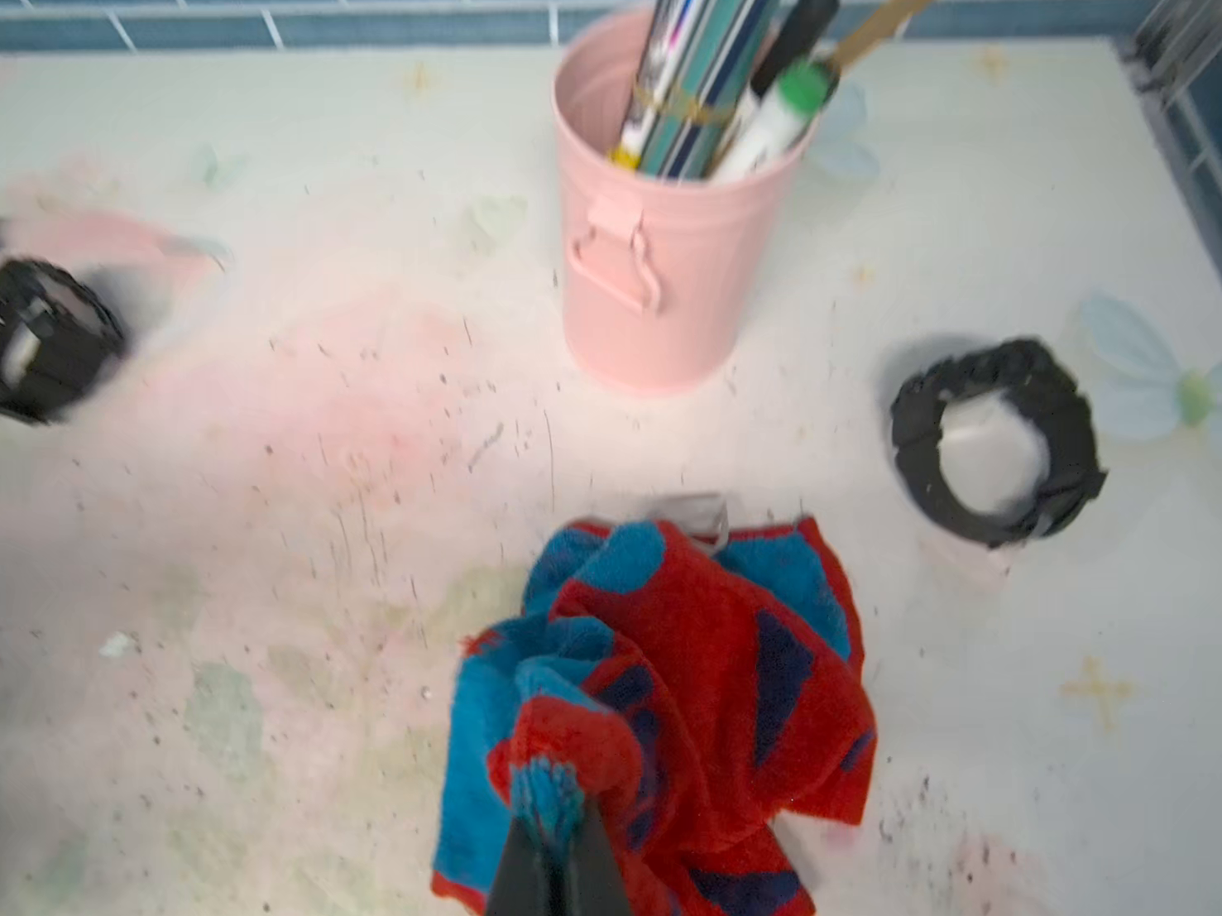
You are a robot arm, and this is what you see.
Question: To centre the chunky black watch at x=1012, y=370 in a zoomed-in view, which direction should the view window pan, right or left?
A: right
B: left
Answer: A: right

Question: Swinging the camera left or right: which one points it more at the chunky black watch?
A: right
B: left
Answer: A: right

